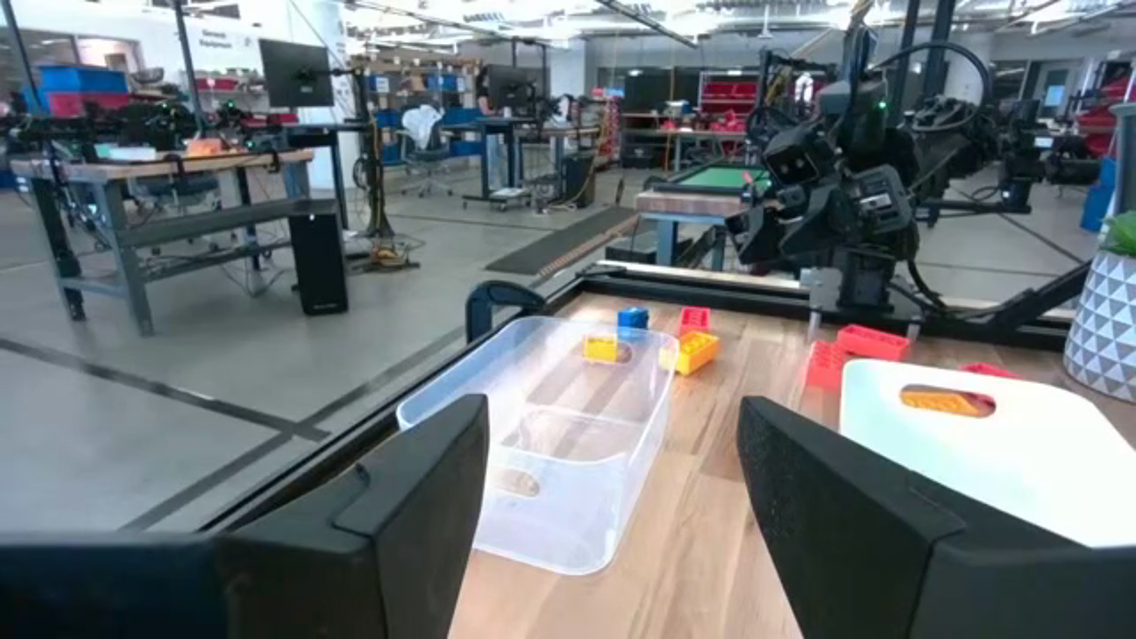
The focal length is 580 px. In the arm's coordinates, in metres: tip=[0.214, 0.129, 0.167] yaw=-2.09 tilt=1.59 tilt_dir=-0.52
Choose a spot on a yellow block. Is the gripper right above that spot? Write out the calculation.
Yellow block: pixel (600, 347)
Spot straight below the gripper: below the picture
Offset right in the picture ≈ 0.013 m
Offset up in the picture ≈ 0.351 m
Picture right, in the arm's axes = (cos(yaw), sin(yaw)) = (cos(-2.09), sin(-2.09)) = (-0.496, -0.868)
Picture up, in the arm's axes = (-sin(yaw), cos(yaw)) = (0.868, -0.496)
Move = offset right * picture right + offset up * picture up = 0.013 * (-0.496, -0.868) + 0.351 * (0.868, -0.496) = (0.298, -0.185) m
Goal = tip + move = (0.214, 0.129) + (0.298, -0.185) = (0.512, -0.056) m
Distance to move = sqrt(0.298^2 + (-0.185)^2) = 0.351 m
Lined up (within 0.02 m)? 0.351 >= 0.02, so no
